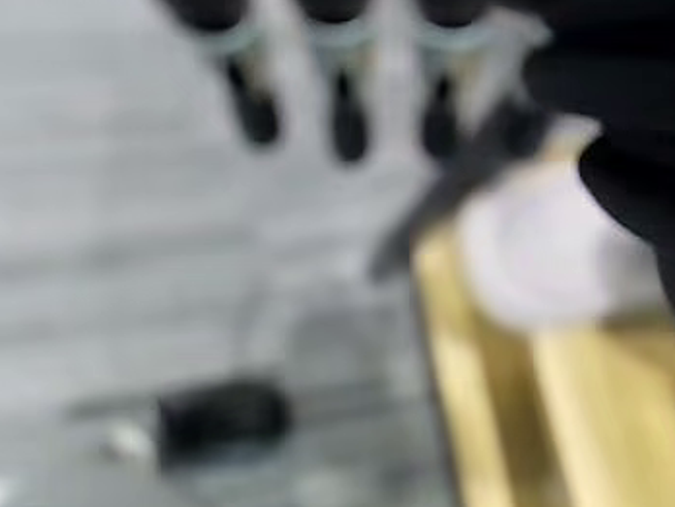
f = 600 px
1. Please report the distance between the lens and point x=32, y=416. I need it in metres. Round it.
0.60 meters
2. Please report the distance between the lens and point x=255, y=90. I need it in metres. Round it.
0.15 meters
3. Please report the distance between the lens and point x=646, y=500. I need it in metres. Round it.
0.30 meters
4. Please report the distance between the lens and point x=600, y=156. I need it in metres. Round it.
0.09 meters
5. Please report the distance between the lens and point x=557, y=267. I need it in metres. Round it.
0.34 meters
